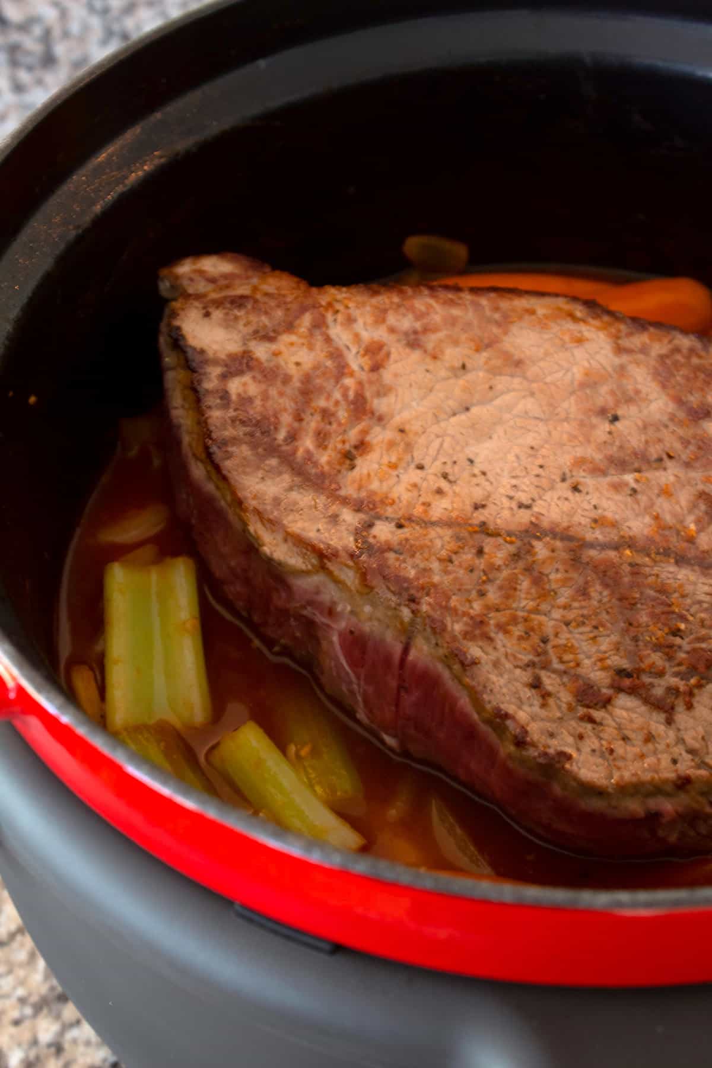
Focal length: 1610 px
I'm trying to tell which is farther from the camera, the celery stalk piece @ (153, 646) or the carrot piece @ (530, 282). The carrot piece.
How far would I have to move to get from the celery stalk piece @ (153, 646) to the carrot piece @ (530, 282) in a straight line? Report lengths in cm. 20.2 cm.
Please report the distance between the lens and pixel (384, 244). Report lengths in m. 0.590 m.
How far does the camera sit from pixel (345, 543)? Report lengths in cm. 45.3 cm.
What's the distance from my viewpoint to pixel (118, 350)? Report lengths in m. 0.528 m.
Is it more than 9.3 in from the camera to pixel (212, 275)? Yes.
